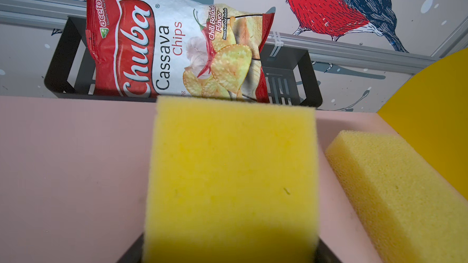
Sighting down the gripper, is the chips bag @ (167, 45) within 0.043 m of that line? no
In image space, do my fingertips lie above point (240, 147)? No.
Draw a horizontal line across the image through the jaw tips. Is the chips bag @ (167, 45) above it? Yes.
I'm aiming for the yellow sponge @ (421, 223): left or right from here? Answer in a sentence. The yellow sponge @ (421, 223) is positioned to the gripper's right.
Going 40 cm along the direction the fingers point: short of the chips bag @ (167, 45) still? no
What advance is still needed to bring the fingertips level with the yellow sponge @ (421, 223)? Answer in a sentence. Depth-wise, along the approach, the yellow sponge @ (421, 223) lies in front of the fingers by 8 mm.
